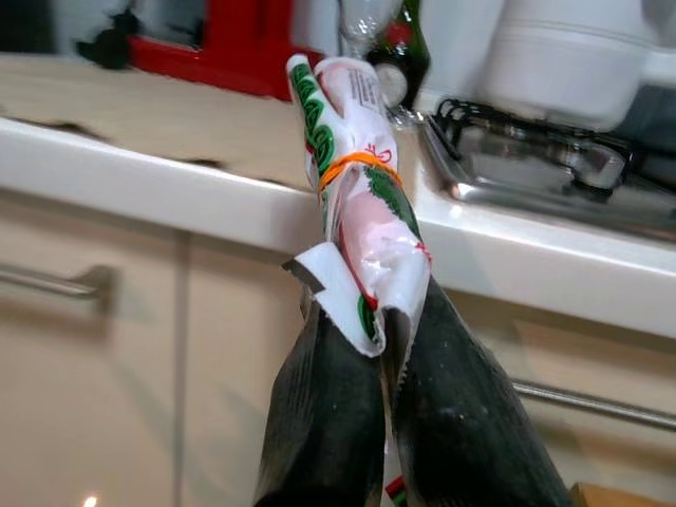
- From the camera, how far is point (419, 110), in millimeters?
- 628 mm
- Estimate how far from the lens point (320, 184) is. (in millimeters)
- 115 mm
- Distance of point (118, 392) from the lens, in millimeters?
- 305 mm
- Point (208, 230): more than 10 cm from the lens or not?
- yes
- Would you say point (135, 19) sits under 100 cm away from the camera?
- yes
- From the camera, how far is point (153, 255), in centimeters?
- 25.3 cm
